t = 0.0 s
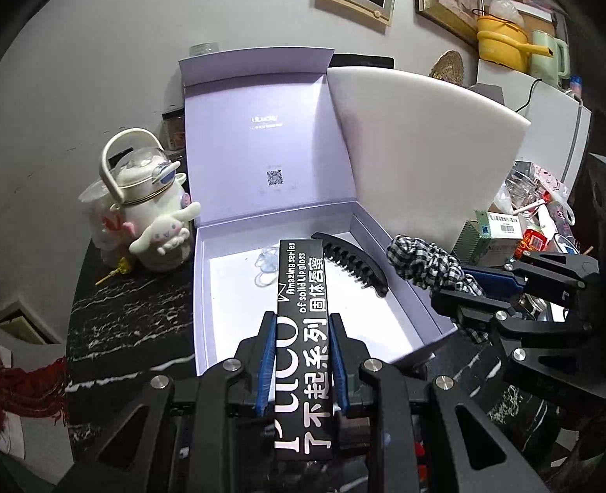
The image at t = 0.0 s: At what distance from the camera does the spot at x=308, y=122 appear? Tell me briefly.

31.3cm or so.

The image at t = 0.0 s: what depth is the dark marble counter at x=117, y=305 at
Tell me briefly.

About 25.2cm.

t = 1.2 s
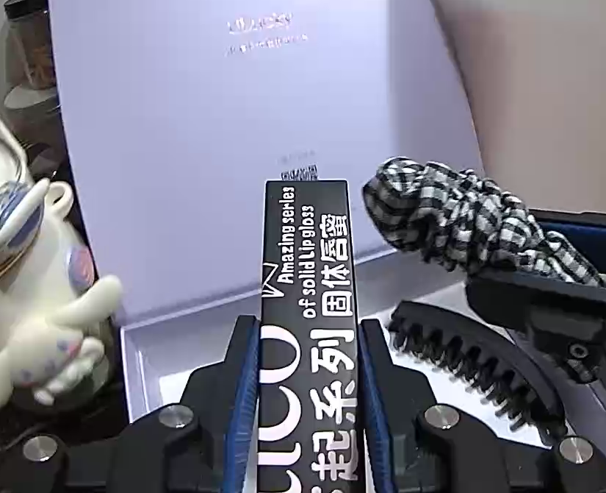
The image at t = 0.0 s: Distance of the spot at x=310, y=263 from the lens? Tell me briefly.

Looks like 12.9cm.

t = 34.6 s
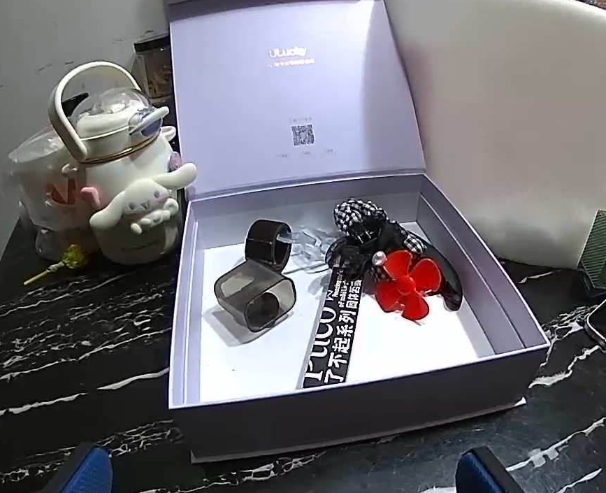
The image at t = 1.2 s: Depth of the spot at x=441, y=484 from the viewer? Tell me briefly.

Around 6.9cm.

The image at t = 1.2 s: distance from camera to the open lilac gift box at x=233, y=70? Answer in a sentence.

The depth is 21.6cm.

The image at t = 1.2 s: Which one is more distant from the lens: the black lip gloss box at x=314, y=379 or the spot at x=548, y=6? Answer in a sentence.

The spot at x=548, y=6 sits farther back.

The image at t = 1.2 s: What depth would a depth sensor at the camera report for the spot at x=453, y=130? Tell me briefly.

About 24.6cm from the camera.

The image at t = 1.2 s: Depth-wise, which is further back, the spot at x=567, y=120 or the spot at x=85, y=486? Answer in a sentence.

The spot at x=567, y=120 sits farther back.

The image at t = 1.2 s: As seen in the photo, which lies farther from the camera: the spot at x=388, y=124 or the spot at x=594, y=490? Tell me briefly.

the spot at x=388, y=124

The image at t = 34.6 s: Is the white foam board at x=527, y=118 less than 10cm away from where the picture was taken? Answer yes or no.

no

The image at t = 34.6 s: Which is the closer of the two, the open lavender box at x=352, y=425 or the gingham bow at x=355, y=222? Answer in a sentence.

Pretty sure it's the open lavender box.

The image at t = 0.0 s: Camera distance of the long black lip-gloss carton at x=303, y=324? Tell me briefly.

10.8cm.

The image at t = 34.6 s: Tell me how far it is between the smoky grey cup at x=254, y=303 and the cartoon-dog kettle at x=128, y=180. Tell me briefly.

Close to 15.2cm.

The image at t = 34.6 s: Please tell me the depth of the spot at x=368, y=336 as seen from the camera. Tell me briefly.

Around 30.8cm.

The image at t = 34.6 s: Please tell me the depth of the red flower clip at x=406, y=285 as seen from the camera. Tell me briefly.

Estimated at 31.7cm.

